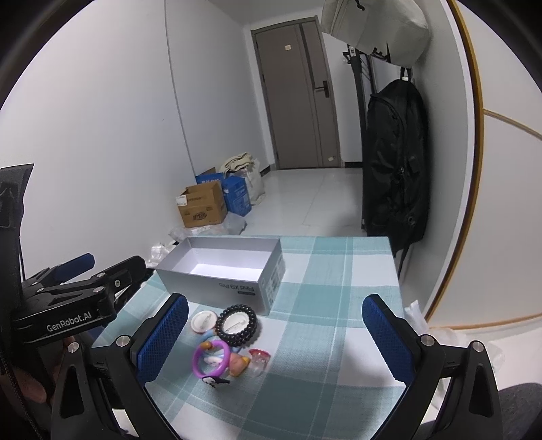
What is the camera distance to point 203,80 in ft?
4.225

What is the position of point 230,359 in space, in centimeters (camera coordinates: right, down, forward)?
(-4.7, 12.9, 18.4)

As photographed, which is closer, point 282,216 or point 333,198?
point 282,216

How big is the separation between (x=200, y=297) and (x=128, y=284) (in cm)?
17.3

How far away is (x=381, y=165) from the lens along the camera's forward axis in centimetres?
41.3

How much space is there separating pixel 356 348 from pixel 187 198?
1191 millimetres

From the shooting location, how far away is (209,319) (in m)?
0.265

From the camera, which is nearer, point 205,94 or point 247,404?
point 247,404

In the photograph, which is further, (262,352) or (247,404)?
(262,352)

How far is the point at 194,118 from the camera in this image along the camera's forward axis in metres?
1.301

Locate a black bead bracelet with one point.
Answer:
(237,325)

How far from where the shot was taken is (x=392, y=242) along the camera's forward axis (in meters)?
0.479

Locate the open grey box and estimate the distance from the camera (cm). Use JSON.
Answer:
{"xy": [222, 262], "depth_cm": 36.7}

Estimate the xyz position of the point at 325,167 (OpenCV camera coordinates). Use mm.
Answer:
(619, -837, 2466)

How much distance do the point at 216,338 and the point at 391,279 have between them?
256 millimetres

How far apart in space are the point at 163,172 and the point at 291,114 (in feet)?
5.819

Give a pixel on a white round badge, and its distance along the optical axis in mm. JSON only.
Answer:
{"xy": [203, 320], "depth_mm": 263}

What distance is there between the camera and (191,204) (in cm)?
116.8

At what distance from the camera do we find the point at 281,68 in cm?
191.4

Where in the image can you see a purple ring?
(210, 363)

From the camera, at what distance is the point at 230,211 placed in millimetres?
1426
